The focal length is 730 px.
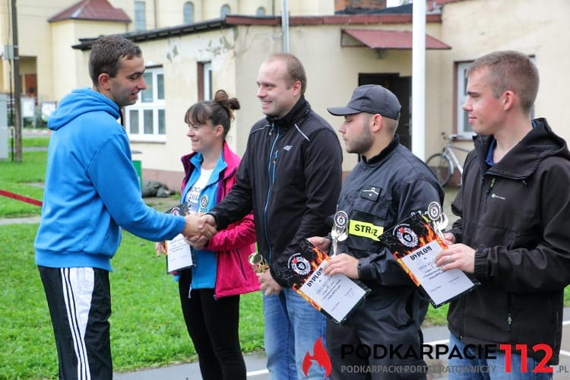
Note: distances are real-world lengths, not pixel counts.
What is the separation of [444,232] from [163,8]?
6238 cm

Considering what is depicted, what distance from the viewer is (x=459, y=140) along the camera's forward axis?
56.3 feet

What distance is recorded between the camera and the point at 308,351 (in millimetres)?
4191

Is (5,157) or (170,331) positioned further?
(5,157)

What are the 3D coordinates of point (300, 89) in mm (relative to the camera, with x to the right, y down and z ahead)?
(94, -607, 4418)

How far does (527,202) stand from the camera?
10.1ft

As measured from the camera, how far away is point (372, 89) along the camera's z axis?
3.89 metres

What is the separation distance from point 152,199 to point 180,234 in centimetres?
1235

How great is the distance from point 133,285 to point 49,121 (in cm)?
487

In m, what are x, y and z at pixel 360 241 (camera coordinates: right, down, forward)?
(0.38, 0.26, 3.72)

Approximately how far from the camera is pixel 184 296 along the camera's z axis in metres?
4.81

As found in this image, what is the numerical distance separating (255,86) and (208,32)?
176cm

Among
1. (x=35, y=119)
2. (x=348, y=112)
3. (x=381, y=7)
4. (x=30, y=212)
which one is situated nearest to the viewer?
(x=348, y=112)

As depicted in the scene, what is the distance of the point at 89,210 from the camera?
381cm

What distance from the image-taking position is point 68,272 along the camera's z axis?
3770 millimetres

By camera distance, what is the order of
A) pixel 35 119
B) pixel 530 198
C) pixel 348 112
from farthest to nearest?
pixel 35 119, pixel 348 112, pixel 530 198

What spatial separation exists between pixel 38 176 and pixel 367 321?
1972 centimetres

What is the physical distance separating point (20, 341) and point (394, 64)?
479 inches

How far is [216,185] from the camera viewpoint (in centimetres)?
488

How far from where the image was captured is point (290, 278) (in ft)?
12.4

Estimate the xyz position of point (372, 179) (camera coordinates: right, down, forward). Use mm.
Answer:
(451, -53, 3768)

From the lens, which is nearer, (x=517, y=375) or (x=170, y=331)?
(x=517, y=375)

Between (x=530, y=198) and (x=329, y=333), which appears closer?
(x=530, y=198)
